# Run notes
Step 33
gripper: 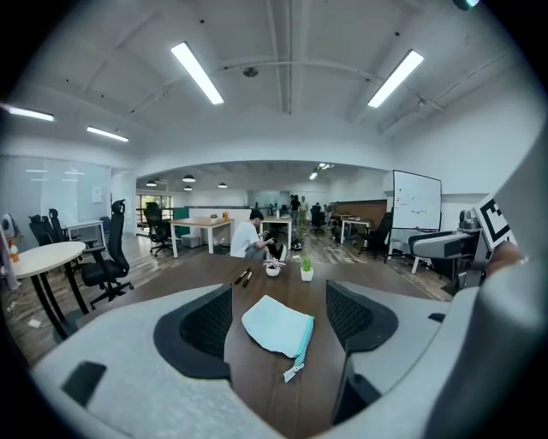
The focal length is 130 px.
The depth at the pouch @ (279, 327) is 28 cm.
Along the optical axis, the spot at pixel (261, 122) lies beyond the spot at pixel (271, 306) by 235 cm.
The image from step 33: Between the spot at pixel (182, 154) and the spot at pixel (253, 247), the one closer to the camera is the spot at pixel (253, 247).
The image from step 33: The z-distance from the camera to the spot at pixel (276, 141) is 273 cm.
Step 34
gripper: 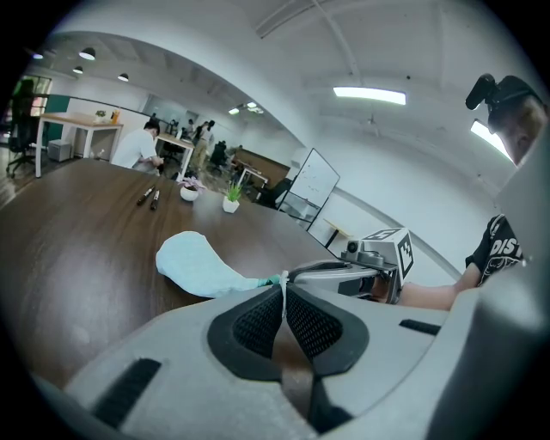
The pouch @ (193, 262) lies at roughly 18 cm from the camera.
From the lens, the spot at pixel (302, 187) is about 238 cm away.
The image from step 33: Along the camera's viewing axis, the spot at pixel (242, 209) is 296 cm out.
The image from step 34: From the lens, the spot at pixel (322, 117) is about 309 cm away.
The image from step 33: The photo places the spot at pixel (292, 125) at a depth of 267 cm.
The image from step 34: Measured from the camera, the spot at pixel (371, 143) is 241 cm away.
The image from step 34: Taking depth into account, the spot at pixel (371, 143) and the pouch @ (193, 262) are 370 cm apart.
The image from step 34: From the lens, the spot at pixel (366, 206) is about 245 cm away.
